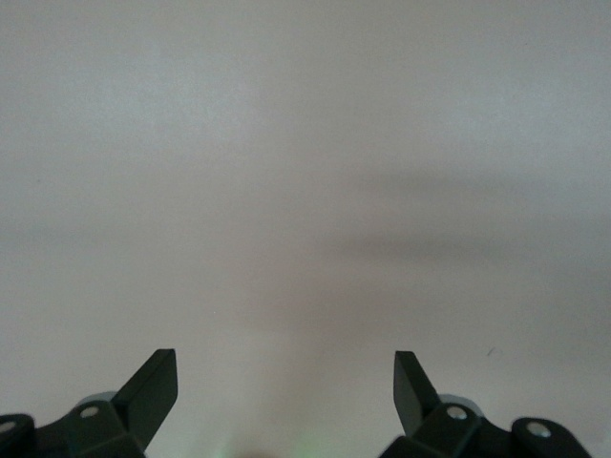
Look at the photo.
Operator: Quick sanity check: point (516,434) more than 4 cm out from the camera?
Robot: yes
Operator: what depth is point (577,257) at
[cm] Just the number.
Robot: 57
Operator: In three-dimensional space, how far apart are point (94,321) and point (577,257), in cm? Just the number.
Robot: 79
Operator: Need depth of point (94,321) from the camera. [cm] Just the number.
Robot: 62
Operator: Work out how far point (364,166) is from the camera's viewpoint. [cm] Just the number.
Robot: 54
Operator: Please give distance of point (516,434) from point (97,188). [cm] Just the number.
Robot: 61
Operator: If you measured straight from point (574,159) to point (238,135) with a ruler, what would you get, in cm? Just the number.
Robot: 49
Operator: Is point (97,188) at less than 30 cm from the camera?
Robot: no
